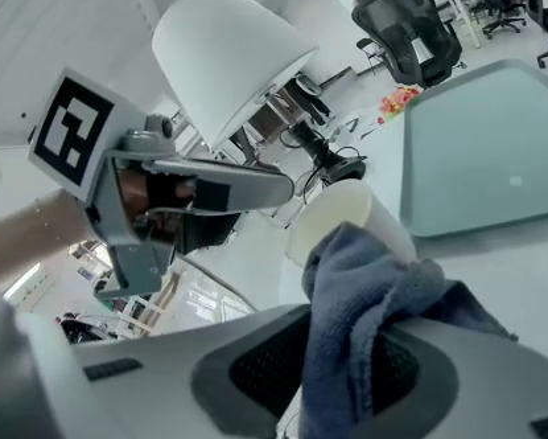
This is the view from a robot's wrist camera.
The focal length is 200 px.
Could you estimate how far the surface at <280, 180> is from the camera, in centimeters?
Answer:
15.2
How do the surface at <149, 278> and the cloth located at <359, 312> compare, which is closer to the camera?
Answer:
cloth located at <359, 312>
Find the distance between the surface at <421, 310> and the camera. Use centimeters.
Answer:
7.3
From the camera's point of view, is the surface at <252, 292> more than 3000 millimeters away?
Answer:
No
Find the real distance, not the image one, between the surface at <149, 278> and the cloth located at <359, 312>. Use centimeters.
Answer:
14.7
